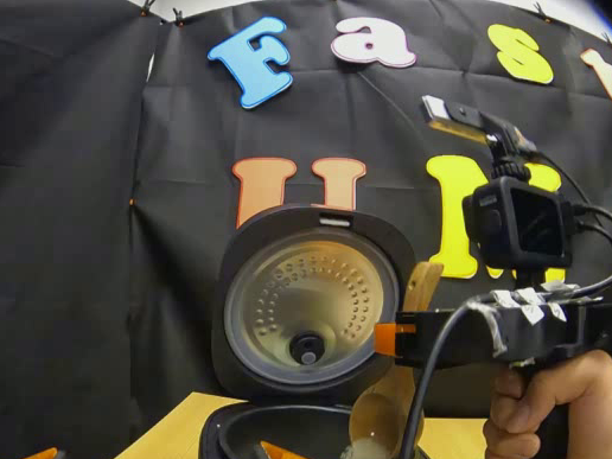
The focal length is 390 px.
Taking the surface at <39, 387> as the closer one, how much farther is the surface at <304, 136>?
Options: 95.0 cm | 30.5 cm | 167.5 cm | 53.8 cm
30.5 cm

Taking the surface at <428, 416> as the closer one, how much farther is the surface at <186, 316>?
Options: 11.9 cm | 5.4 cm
11.9 cm

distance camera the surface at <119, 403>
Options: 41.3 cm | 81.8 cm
81.8 cm

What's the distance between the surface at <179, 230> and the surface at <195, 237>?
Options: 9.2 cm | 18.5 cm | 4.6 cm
4.6 cm

